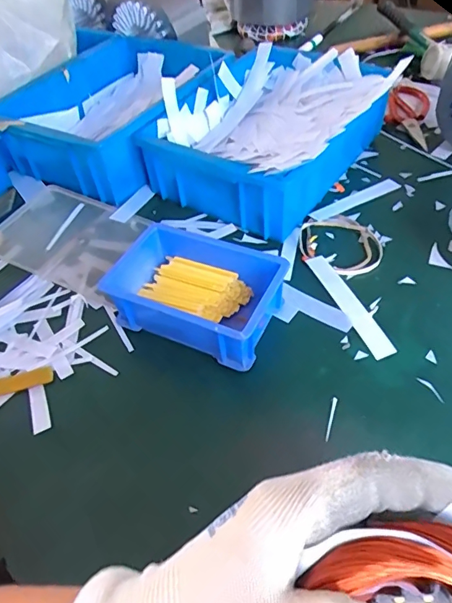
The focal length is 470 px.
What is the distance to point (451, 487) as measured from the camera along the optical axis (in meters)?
0.178

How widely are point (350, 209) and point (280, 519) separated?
42.5cm

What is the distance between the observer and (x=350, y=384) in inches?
15.27

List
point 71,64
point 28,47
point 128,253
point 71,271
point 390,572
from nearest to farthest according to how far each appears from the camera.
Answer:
point 390,572 → point 128,253 → point 71,271 → point 28,47 → point 71,64

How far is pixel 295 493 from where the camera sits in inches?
7.00

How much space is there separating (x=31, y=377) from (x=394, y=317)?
1.091 ft

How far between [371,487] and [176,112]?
1.606 ft

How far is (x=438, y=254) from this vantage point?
475 mm

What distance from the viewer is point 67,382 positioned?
41.2 cm

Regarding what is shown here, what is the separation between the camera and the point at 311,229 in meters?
0.510

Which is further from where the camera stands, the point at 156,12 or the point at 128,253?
the point at 156,12

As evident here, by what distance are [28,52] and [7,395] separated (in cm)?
44.8

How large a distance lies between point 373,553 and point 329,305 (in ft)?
0.932

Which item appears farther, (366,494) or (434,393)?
(434,393)

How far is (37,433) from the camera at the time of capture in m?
0.375

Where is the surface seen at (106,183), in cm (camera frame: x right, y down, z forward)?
(-13.6, -13.5, 53.6)

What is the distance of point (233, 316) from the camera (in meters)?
0.436

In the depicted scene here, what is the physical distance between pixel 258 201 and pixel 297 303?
0.114 meters

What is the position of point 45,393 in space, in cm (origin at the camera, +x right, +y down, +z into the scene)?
(-15.7, 8.0, 40.8)

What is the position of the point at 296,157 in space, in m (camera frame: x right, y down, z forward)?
(0.065, -0.132, 0.430)

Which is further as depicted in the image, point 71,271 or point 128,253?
point 71,271

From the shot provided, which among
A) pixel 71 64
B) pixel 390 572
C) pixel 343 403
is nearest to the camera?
pixel 390 572

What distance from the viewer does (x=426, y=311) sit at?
0.431 m
